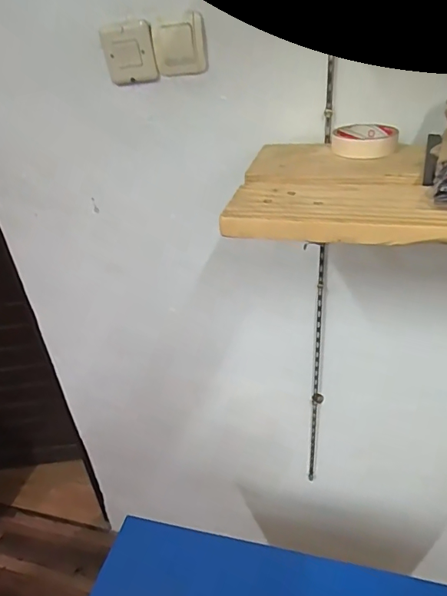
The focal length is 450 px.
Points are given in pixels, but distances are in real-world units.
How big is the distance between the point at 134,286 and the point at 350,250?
1.649ft

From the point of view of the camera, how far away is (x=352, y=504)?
117.7cm

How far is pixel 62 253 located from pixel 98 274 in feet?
0.304

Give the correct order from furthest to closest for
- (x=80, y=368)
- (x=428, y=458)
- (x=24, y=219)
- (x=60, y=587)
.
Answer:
(x=60, y=587) → (x=80, y=368) → (x=428, y=458) → (x=24, y=219)

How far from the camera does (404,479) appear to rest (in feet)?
3.641

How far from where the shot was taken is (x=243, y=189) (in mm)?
520

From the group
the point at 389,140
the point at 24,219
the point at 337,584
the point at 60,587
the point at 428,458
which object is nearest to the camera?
the point at 389,140

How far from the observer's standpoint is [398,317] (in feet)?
3.051

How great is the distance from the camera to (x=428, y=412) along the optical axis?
3.389 feet

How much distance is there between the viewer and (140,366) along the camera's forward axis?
1.174 meters

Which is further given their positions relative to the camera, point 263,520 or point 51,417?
point 51,417

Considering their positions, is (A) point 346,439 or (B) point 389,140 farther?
(A) point 346,439

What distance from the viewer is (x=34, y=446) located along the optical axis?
1961 millimetres

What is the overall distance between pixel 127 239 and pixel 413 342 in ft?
2.120

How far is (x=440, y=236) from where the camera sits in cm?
41.5

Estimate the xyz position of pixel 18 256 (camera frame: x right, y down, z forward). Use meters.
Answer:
(-0.466, -0.095, 1.019)

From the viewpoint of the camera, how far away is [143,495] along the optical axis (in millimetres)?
1476

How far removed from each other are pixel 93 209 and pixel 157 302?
0.270 meters

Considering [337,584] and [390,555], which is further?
[390,555]

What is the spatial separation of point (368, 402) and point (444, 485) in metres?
0.283

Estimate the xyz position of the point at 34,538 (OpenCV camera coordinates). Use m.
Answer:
(-0.684, 0.873, 1.623)

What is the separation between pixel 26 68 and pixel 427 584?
1214 millimetres

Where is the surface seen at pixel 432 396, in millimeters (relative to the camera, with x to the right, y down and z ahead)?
(472, 223, 1010)
